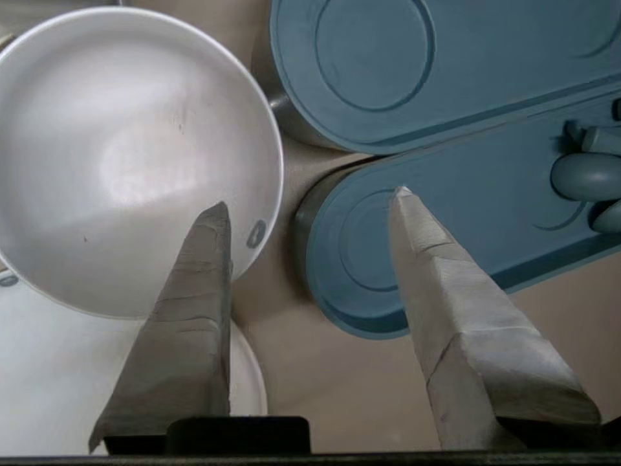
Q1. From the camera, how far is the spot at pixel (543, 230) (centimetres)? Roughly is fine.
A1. Relative to the camera, the spot at pixel (543, 230) sits at a depth of 33cm.

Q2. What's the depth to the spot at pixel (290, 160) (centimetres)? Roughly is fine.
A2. The spot at pixel (290, 160) has a depth from the camera of 28cm.

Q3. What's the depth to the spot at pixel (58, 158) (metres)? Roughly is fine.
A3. The camera is separated from the spot at pixel (58, 158) by 0.17m.

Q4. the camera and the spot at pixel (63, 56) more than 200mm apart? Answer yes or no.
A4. no

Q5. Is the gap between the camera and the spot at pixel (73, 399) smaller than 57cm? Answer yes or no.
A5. yes

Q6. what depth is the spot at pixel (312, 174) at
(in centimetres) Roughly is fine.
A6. The camera is separated from the spot at pixel (312, 174) by 29cm.

